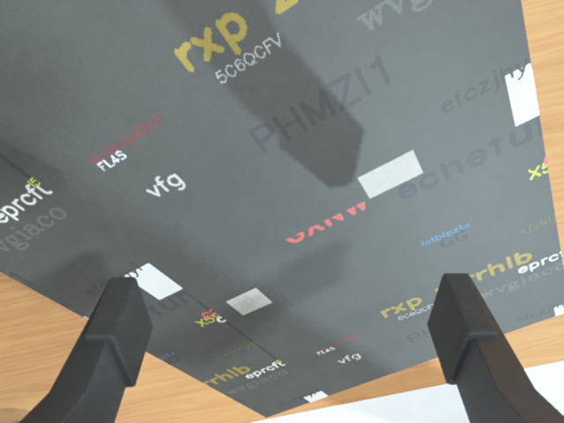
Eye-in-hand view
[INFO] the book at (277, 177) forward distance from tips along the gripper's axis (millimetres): 24
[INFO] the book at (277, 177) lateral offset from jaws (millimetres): 3 left
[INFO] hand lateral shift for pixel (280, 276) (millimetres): 2 left
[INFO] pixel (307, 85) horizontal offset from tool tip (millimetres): 4 right
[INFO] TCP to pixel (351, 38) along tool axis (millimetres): 23
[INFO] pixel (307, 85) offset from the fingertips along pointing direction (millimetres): 23
